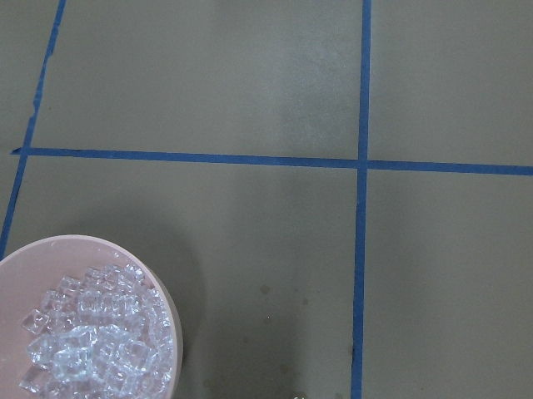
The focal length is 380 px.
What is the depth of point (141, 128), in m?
0.463
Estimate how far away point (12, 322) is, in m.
0.373
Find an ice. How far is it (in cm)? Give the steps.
Pixel: (36, 322)
Opposite edges: (30, 331), (41, 312)
Span in the image = √((41 - 30)² + (331 - 312)²) = 22 px
Actual span ≈ 2.1 cm
Depth = focal length × actual span / span in the image = 380 × 2.1 / 22 = 36.3 cm
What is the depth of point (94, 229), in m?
0.438
